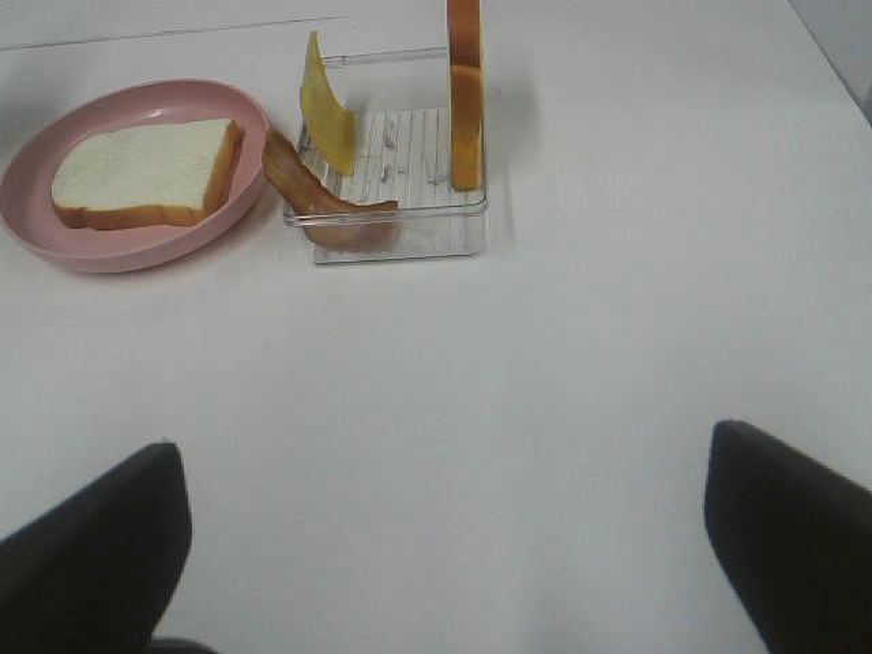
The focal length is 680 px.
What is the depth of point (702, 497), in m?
0.34
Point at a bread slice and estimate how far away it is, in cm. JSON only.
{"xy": [141, 176], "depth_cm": 50.9}
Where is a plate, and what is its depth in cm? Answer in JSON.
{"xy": [170, 101], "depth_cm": 58.9}
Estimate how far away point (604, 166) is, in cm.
50.8
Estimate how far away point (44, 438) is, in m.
0.41
